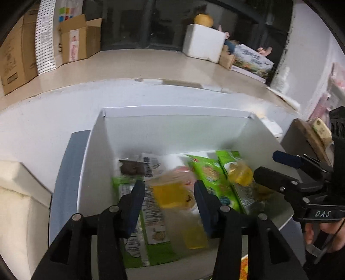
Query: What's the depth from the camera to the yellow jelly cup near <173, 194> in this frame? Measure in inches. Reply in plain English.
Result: Looking through the camera, the yellow jelly cup near <173, 194> is about 7.6 in away.
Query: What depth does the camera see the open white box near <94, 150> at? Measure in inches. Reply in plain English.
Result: The open white box near <94, 150> has a depth from the camera of 5.2 in.
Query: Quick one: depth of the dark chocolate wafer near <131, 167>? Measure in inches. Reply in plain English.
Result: The camera sees the dark chocolate wafer near <131, 167> at a depth of 8.7 in.
